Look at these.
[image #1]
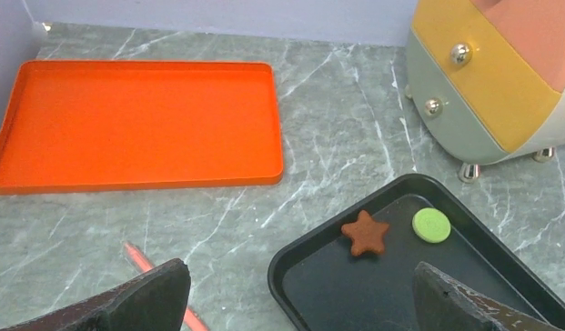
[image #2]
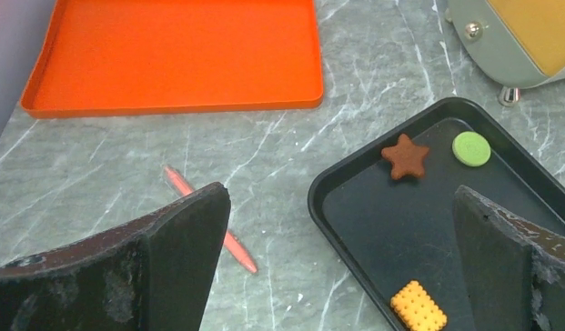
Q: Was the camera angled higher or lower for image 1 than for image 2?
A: higher
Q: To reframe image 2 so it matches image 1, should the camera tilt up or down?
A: up
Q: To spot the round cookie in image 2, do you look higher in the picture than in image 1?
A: yes
